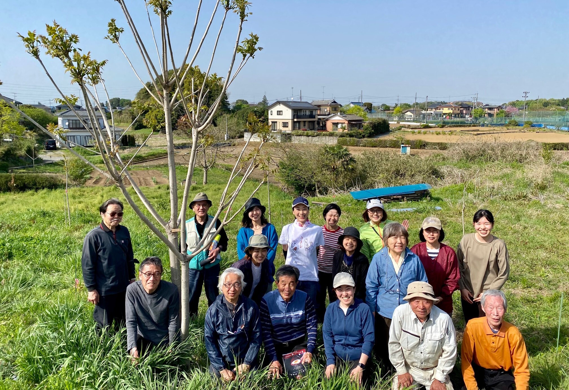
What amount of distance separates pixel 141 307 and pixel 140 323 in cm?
15

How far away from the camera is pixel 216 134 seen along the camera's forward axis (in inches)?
992

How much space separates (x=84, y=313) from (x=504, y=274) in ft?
13.5

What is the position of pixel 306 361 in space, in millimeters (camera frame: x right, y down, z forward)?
(179, 1381, 3301)

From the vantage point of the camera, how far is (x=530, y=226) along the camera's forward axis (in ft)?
29.1

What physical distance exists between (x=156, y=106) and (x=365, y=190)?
1060 cm

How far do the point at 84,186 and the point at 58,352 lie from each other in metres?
18.9

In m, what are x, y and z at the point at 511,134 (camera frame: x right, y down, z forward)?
(21.77, -5.81, 38.16)

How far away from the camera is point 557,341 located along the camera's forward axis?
4047 millimetres

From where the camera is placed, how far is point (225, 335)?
3.20 meters

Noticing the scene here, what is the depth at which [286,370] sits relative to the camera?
3275 mm

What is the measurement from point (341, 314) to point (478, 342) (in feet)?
3.59

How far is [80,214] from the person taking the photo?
10.5 metres

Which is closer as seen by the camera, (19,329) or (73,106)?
(73,106)

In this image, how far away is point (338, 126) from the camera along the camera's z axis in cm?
5547

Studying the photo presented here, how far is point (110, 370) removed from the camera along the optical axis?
301 centimetres

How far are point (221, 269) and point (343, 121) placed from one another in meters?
50.0

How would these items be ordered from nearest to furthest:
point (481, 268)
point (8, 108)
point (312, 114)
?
point (481, 268) < point (8, 108) < point (312, 114)

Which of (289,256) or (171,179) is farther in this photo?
(289,256)

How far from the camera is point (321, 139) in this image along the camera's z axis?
40562 mm

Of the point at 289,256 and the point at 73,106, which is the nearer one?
the point at 73,106

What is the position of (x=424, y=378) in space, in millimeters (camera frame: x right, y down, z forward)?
(1111, 1454, 3158)

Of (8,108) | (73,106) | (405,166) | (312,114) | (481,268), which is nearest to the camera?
(73,106)
